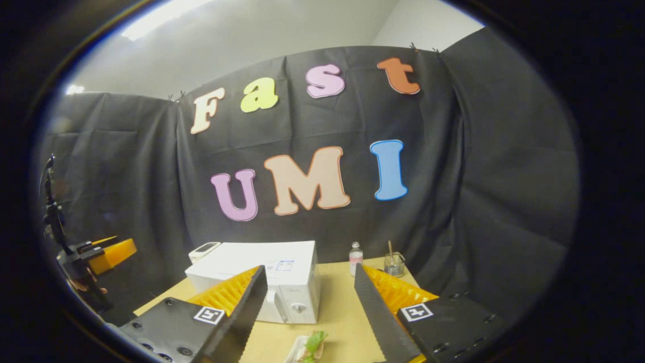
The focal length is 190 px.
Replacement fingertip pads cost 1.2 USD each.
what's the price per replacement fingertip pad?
1.2 USD

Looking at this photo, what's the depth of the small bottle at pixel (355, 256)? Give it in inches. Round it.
28 inches.

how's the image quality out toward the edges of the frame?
It falls off to black around a round fisheye view, with strong distortion.

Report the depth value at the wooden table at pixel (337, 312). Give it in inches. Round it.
19 inches.

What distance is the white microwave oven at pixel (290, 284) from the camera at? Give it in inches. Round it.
15 inches.

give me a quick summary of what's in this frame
A fisheye view of a gripper with black and yellow fingers over a table holding a white boxy appliance and a small bottle, with colourful letters on a black curtain behind.

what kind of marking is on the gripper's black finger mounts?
Black-and-white square fiducial tags

